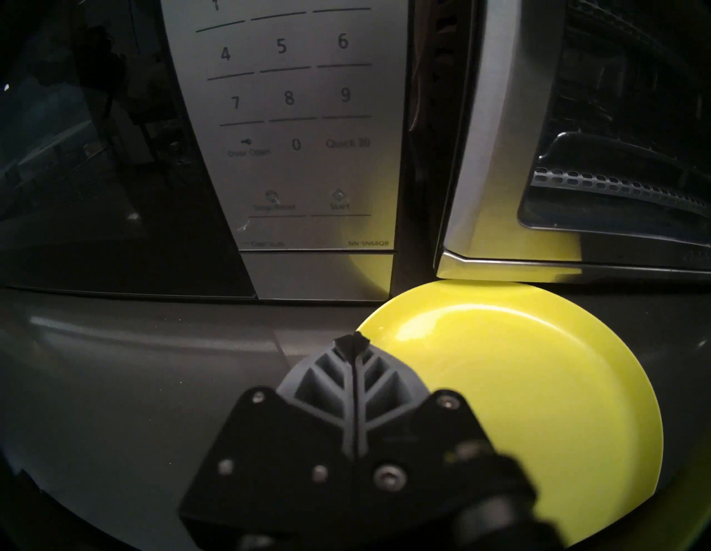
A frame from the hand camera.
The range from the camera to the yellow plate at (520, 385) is 14.4cm.
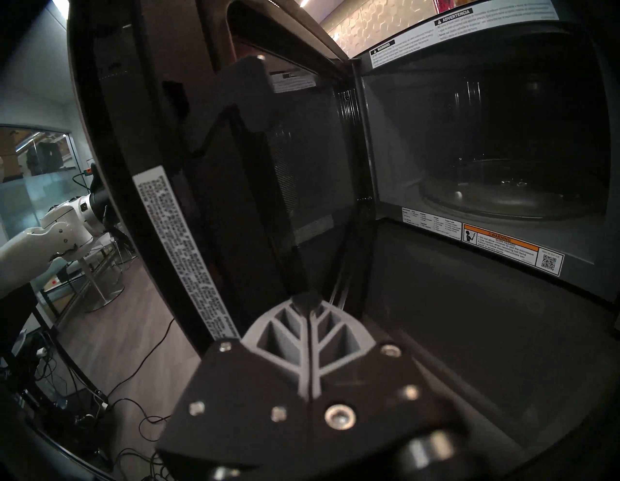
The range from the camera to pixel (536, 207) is 26.3cm.
